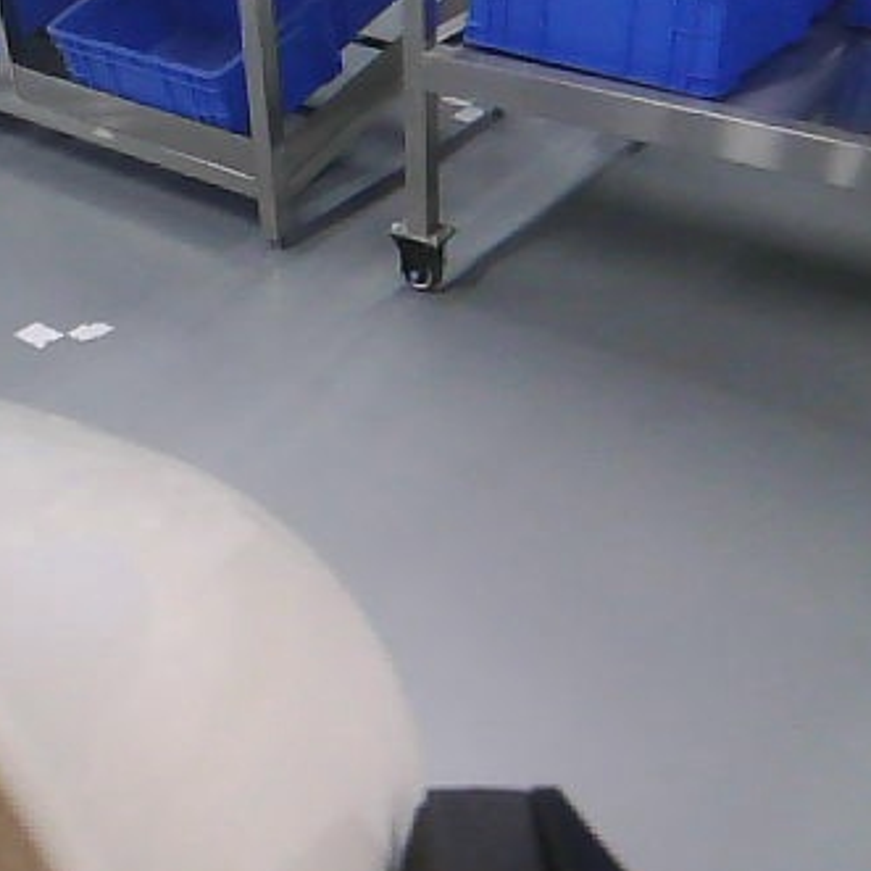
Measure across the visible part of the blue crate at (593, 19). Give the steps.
True size ≈ 45.3 cm
Edge pixels: (472, 19), (811, 19)
Apparent size = 811 - 472 = 339 px
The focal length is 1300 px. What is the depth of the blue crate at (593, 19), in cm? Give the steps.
Depth = focal length · true size / apparent size = 1300 · 45.3 / 339 = 173.7 cm
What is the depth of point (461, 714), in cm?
137.2
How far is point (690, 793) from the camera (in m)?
1.283
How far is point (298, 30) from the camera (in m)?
2.113
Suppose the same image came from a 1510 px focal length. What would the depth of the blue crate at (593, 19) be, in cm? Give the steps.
Depth = focal length · true size / apparent size = 1510 · 45.3 / 339 = 201.8 cm
